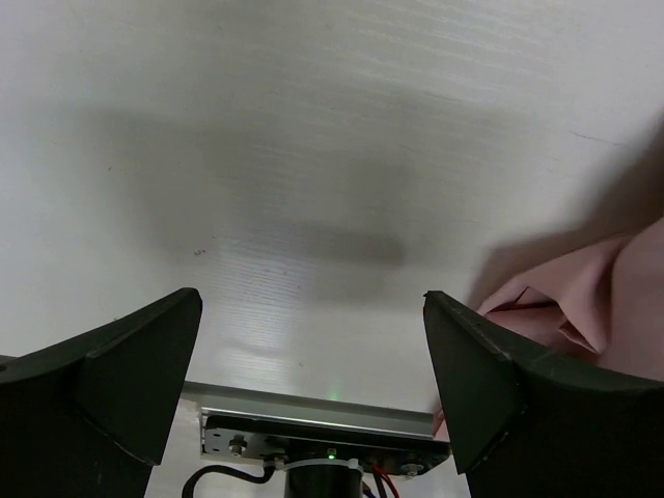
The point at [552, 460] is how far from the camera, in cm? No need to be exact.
7 cm.

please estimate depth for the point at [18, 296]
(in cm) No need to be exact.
20 cm.

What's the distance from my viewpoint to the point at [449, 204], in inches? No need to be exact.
6 in.

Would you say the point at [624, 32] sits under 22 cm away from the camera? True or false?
True.

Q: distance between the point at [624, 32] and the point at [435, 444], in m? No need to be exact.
0.31 m.

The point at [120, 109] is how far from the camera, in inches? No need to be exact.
5 in.

